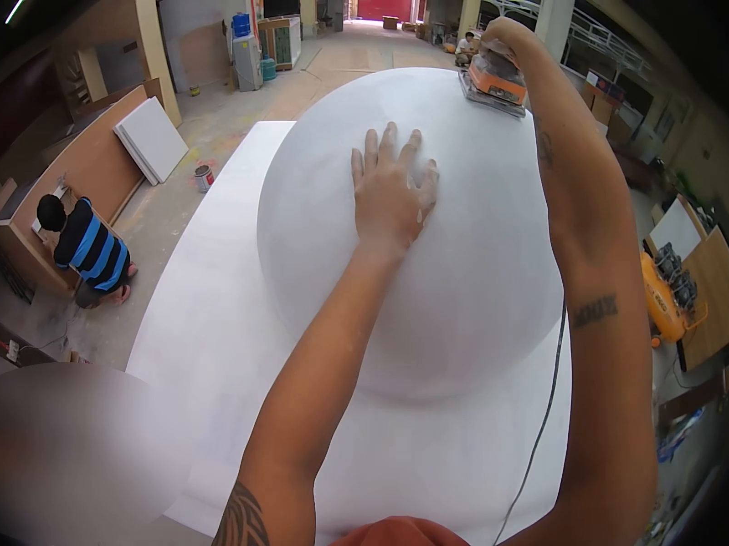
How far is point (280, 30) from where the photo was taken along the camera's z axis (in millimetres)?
3465

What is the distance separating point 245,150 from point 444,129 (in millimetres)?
1024

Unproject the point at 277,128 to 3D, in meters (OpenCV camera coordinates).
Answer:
(-0.411, -0.696, 1.168)

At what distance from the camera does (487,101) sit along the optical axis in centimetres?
35.4

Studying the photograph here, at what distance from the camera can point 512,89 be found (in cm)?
32.6

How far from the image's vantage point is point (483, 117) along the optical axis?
35.4 cm

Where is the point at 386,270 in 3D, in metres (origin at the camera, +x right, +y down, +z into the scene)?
(0.024, -0.003, 0.301)

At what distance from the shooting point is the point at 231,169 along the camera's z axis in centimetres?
98.0

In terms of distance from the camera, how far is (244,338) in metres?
0.562

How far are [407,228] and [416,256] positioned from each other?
0.053 meters

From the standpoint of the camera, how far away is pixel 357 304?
26.6 cm

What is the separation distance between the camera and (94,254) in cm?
109.8

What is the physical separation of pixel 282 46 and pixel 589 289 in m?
5.584

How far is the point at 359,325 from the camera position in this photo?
0.260 metres

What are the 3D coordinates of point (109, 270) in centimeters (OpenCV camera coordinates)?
(-159.0, 0.9, 120.3)

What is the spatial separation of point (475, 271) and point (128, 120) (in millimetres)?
2983

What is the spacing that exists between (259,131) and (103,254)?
1218mm

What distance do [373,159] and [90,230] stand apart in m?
1.747
